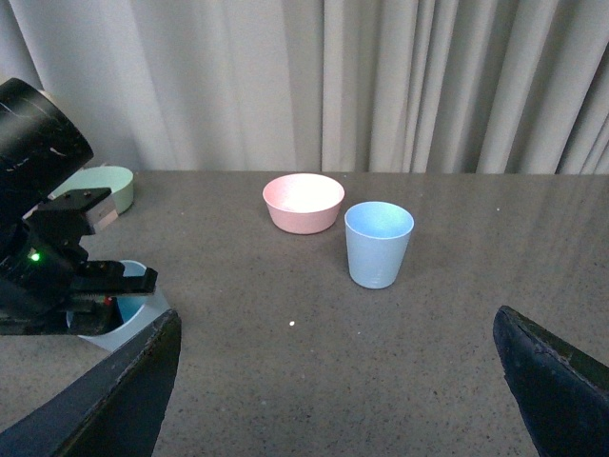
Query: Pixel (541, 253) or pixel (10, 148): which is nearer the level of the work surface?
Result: pixel (541, 253)
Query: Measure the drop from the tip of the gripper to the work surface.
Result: 0.235 meters
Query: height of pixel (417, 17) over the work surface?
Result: 0.268 meters
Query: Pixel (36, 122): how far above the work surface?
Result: 0.246 meters
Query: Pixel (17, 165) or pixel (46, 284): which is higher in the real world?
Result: pixel (17, 165)
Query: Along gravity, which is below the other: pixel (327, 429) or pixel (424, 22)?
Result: pixel (327, 429)
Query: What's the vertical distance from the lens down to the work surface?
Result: 0.308 meters
